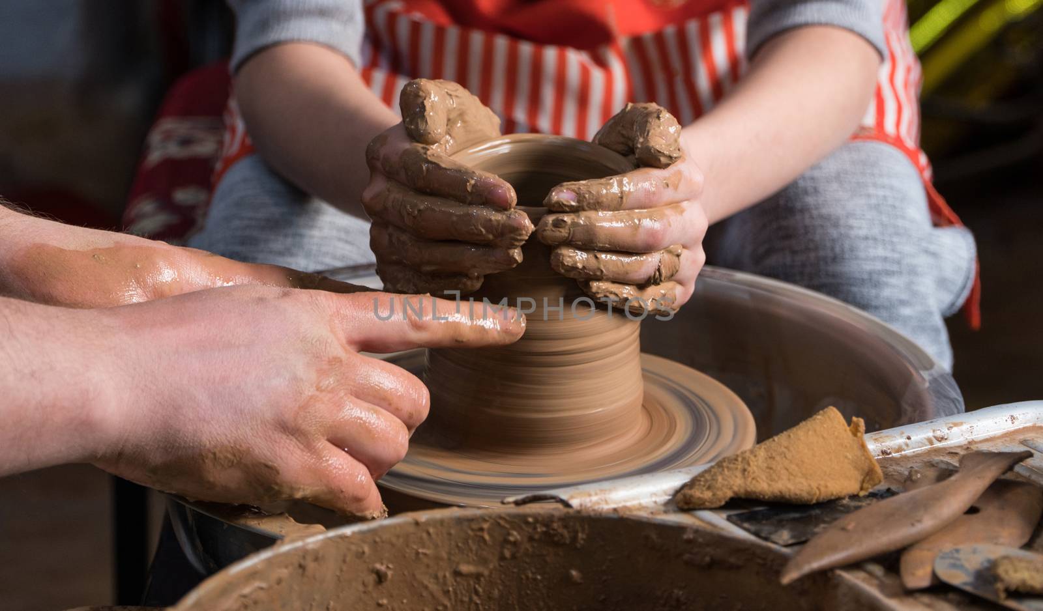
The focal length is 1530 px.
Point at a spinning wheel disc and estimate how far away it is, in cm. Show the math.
Position in the image: (639, 451)
Edge pixels: (380, 482), (749, 413)
Apparent size = sqrt((749 - 380)^2 + (482 - 413)^2) = 375 px
Physical size ≈ 21.3 cm
Distance from the camera = focal length * physical size / apparent size = 1530 * 21.3 / 375 = 86.9 cm
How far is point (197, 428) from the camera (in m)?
0.692
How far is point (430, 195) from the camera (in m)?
0.824
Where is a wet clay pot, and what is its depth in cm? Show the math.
Position in the image: (556, 340)
Edge pixels: (534, 453), (550, 137)
Apparent size = sqrt((550 - 534)^2 + (453 - 137)^2) = 316 px
Physical size ≈ 17.8 cm
Distance from the camera = focal length * physical size / apparent size = 1530 * 17.8 / 316 = 86.2 cm
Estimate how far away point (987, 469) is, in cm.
69.2
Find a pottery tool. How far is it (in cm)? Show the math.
Position in the image: (901, 517)
Edge pixels: (780, 578), (1030, 453)
Apparent size = sqrt((1030 - 780)^2 + (578 - 453)^2) = 280 px
Physical size ≈ 11.9 cm
Distance from the camera = focal length * physical size / apparent size = 1530 * 11.9 / 280 = 65.0 cm
